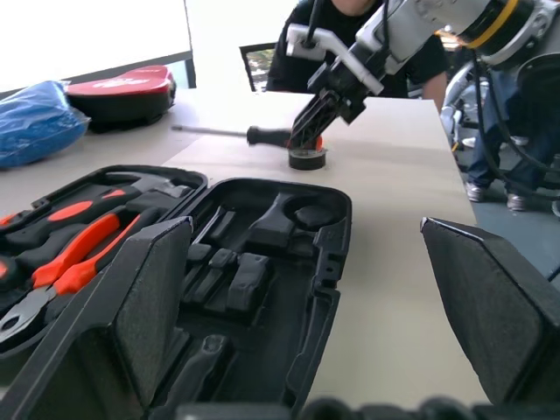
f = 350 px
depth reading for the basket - no basket visible
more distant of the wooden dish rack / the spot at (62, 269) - not visible
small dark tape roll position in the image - (307, 158)
